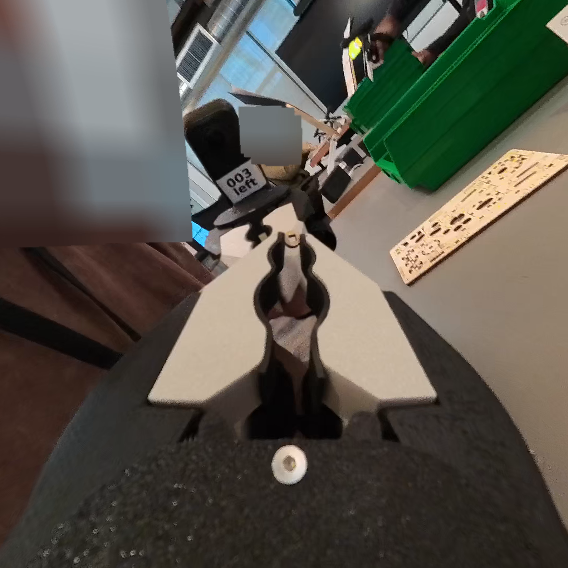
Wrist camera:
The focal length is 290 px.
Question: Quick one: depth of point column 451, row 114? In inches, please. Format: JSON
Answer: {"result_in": 12.9}

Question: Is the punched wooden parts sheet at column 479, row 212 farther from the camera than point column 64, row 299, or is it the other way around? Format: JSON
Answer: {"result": "punched wooden parts sheet at column 479, row 212"}

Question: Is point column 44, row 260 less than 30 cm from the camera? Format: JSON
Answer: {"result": true}

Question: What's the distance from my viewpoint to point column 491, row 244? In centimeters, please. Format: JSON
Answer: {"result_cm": 23.2}

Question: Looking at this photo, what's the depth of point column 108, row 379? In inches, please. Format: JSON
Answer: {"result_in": 2.8}

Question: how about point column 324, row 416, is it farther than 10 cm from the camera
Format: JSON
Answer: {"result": true}

